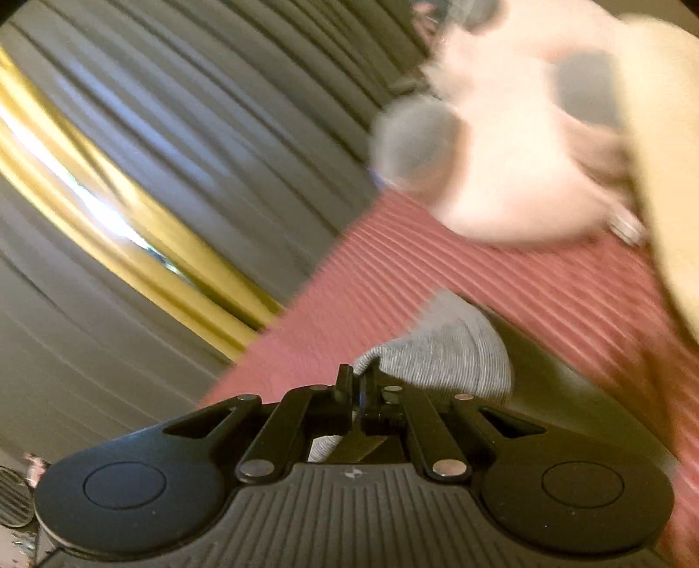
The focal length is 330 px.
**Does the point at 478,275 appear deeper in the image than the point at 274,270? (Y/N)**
N.

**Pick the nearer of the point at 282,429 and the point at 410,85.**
point at 282,429

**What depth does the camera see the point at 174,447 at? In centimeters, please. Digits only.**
5.7

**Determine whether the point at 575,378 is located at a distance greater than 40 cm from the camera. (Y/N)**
N.

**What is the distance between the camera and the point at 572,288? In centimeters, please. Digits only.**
25.2

